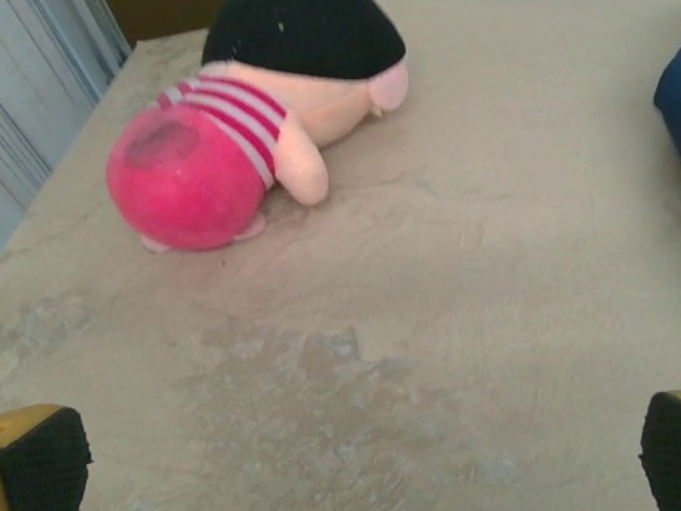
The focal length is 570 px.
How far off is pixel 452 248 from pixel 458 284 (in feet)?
0.068

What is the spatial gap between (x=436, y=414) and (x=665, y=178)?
156mm

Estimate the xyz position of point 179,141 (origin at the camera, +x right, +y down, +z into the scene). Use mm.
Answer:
(-73, -52, 259)

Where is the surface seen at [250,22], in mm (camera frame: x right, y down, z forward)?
(-47, -122, 293)

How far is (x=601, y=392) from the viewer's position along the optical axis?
201 millimetres

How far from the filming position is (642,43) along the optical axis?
0.332 m

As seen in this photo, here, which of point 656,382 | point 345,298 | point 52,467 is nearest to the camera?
point 52,467

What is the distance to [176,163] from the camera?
10.12 inches

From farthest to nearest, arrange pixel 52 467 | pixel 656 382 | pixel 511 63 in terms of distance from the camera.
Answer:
pixel 511 63 > pixel 656 382 > pixel 52 467

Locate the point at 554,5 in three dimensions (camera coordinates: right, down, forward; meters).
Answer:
(0.151, -0.177, 0.388)

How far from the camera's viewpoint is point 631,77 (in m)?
0.314

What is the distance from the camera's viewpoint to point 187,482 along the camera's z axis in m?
0.219

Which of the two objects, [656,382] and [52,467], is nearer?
[52,467]

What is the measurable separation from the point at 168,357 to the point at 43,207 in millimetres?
176

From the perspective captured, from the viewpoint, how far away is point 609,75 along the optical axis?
319 mm

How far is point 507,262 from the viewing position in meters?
0.249

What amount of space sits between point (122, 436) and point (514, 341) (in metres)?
0.162

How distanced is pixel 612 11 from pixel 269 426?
33.9 centimetres

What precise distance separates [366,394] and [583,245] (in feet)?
0.371

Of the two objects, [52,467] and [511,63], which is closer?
[52,467]

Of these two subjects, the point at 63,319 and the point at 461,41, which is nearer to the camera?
the point at 63,319

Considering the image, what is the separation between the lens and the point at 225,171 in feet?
0.871

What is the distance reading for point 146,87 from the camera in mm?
456
